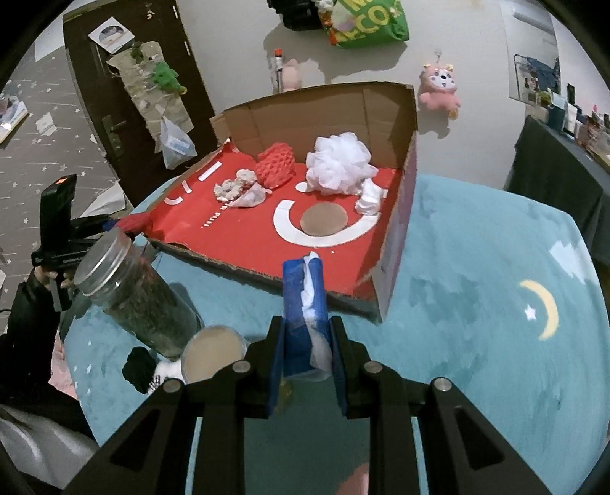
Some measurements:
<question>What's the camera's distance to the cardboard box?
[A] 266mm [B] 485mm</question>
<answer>A</answer>
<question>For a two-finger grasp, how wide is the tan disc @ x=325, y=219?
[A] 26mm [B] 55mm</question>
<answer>B</answer>
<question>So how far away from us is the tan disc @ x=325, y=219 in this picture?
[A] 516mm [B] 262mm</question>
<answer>B</answer>
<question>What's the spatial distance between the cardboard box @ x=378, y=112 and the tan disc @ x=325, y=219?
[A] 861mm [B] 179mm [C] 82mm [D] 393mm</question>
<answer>B</answer>
